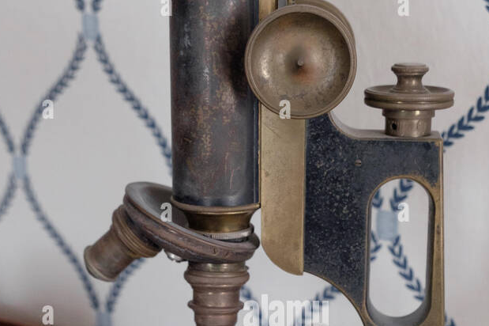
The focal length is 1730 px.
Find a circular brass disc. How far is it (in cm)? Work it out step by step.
Pixel: (302, 59)
Edge pixels: (275, 111), (329, 5)
Size in the image = sqrt((329 - 275)^2 + (111 - 5)^2) = 119 px
Real size ≈ 4.0 cm
Depth = focal length * real size / size in the image = 1730 * 4.0 / 119 = 58.2 cm
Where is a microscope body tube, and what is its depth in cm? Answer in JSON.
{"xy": [212, 75], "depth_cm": 59.2}
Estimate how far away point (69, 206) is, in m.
0.801
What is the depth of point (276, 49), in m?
0.578
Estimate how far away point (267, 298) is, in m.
0.757
